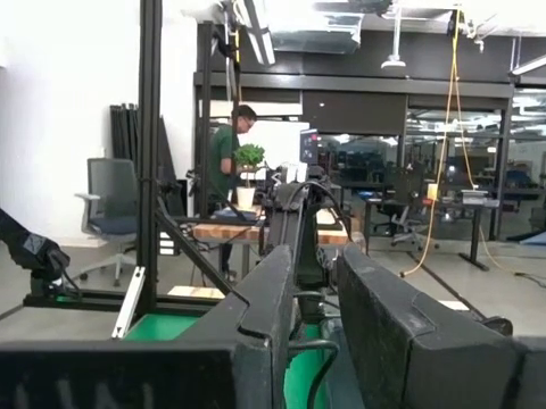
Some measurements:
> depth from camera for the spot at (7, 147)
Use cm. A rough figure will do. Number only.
442
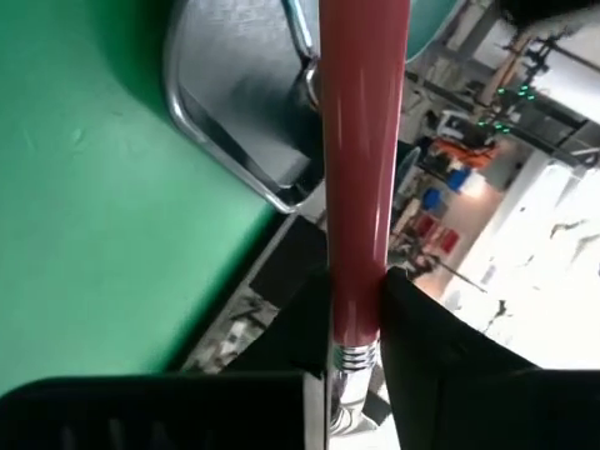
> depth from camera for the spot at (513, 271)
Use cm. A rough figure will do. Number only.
332
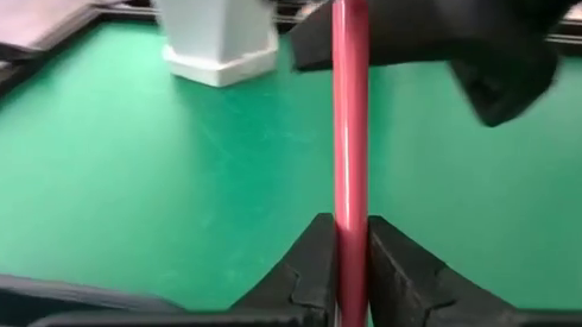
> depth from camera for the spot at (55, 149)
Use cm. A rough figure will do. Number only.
36
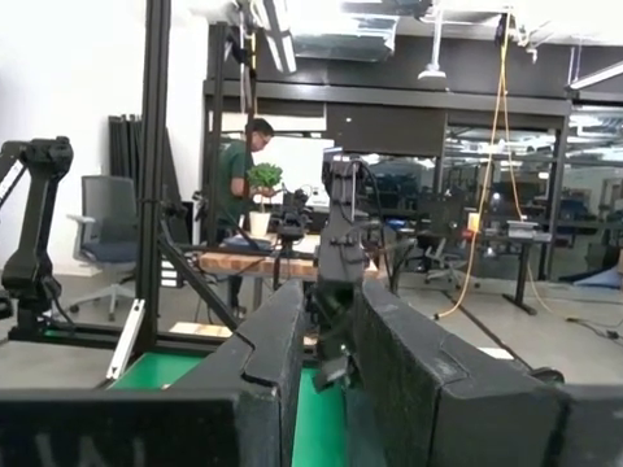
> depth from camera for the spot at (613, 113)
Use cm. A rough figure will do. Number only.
476
